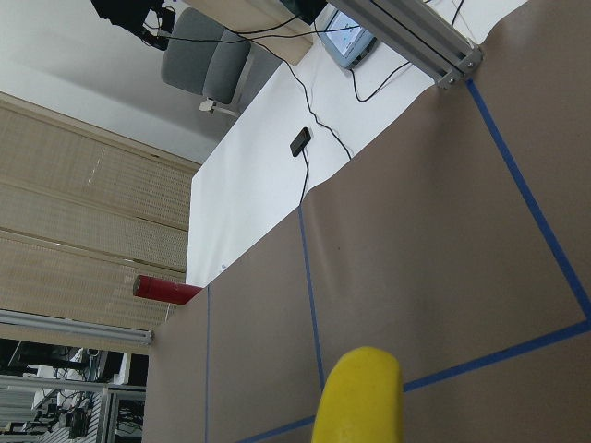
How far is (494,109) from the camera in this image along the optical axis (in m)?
0.555

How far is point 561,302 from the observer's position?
428 mm

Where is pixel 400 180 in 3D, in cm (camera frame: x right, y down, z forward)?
(16.1, -6.1, 65.8)

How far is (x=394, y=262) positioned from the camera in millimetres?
622

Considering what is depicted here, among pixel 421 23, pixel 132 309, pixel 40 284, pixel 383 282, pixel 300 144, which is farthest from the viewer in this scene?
pixel 132 309

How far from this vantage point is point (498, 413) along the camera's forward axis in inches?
17.65

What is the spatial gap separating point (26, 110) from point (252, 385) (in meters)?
2.033

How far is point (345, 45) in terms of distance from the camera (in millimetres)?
1036

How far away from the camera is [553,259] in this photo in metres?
0.445

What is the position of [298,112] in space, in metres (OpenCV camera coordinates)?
(0.008, -0.304, 1.200)

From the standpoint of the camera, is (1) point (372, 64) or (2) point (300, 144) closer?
(1) point (372, 64)

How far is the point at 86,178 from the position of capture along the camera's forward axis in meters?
2.161

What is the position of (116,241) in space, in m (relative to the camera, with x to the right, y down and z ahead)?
(-0.870, 0.104, 2.071)

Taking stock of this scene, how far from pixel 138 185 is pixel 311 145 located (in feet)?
5.016

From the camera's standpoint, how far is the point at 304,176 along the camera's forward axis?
108.3 cm

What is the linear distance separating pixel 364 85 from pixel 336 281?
50.1 cm

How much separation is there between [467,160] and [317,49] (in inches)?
30.57

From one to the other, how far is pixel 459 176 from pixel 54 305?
175.1 cm

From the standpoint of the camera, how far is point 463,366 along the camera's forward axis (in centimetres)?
49.4

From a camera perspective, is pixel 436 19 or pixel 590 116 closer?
pixel 590 116

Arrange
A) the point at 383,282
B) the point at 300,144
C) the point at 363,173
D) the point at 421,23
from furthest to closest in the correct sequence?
the point at 300,144, the point at 363,173, the point at 383,282, the point at 421,23

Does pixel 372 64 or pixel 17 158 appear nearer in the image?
pixel 372 64

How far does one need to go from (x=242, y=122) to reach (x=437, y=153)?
1016mm
